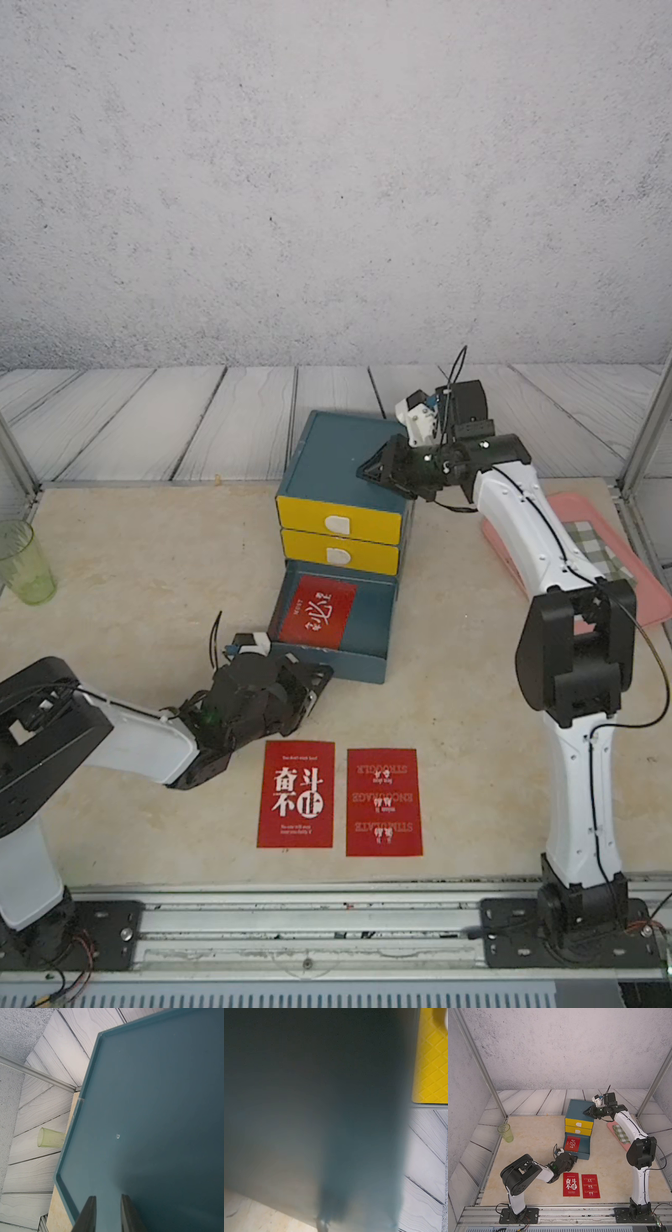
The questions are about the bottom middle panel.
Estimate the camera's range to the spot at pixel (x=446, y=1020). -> 0.146 metres
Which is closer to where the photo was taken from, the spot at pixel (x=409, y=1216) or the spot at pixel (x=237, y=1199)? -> the spot at pixel (x=237, y=1199)
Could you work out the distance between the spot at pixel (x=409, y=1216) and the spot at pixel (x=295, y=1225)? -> 0.546 metres
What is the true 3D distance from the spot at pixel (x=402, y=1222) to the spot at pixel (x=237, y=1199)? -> 0.616 metres
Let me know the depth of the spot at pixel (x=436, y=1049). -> 0.169 metres
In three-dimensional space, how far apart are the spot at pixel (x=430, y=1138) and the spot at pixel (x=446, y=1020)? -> 0.592 metres
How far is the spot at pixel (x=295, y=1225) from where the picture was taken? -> 0.148 metres
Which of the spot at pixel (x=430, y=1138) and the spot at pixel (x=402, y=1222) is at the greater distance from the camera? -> the spot at pixel (x=430, y=1138)
